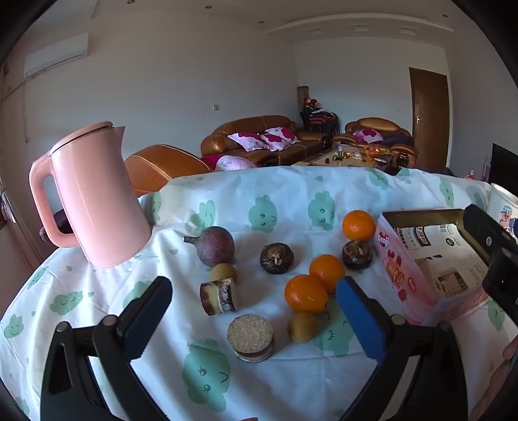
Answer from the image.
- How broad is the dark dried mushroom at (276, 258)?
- 3.7 cm
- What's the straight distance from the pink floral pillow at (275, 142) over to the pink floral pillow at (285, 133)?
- 51.3 cm
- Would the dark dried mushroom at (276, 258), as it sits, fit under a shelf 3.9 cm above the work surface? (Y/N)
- Y
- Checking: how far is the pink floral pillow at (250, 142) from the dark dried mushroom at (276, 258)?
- 229.5 cm
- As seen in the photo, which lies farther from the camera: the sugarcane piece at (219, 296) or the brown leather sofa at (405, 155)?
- the brown leather sofa
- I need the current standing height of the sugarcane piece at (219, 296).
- 2.9 cm
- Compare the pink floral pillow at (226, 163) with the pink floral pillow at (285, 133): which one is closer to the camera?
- the pink floral pillow at (226, 163)
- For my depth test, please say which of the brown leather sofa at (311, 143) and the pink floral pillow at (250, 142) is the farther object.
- the brown leather sofa
